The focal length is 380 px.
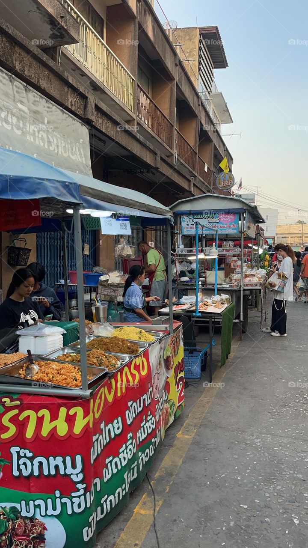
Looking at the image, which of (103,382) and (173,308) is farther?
(173,308)

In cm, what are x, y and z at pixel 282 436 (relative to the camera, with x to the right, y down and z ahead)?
(145, 183, 424)

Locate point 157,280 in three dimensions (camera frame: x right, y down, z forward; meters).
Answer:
(0.09, 0.16, 9.59)

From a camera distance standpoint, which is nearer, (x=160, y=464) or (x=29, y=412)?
(x=29, y=412)

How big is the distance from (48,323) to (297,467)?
290 centimetres

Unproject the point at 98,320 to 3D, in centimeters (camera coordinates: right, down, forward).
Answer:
(-101, 86, 691)

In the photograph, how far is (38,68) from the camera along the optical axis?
19.5 feet

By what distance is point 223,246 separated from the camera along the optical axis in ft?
40.0

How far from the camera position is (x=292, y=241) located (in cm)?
6166

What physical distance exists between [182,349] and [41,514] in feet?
9.27

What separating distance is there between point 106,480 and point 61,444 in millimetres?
589

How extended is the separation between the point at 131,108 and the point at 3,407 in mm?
9550

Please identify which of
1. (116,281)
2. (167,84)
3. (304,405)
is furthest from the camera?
(167,84)

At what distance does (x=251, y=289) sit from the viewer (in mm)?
9125

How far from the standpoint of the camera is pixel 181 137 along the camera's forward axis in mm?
15977

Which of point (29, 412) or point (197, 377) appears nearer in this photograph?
point (29, 412)

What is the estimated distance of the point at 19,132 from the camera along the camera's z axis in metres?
5.58

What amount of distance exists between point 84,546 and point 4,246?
5279mm

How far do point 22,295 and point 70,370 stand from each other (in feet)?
5.37

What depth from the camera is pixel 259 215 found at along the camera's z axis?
10.5m

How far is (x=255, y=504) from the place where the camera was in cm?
306

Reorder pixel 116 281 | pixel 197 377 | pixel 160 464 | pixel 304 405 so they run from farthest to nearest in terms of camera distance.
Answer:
1. pixel 116 281
2. pixel 197 377
3. pixel 304 405
4. pixel 160 464

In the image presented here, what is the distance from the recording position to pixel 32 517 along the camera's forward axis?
7.63ft
